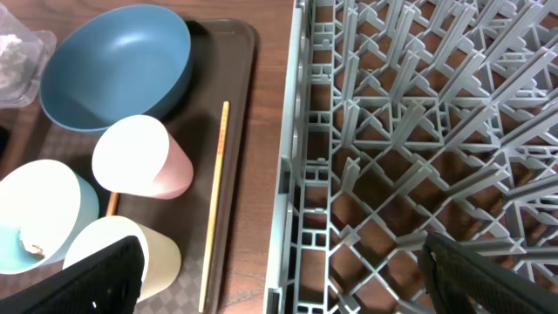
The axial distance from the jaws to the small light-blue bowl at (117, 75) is 344 mm.
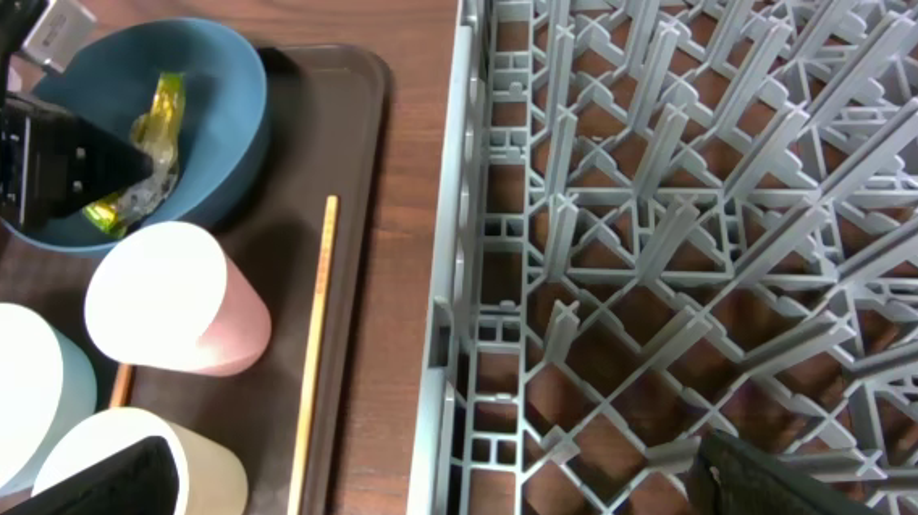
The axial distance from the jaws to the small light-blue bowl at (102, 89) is 362 mm.
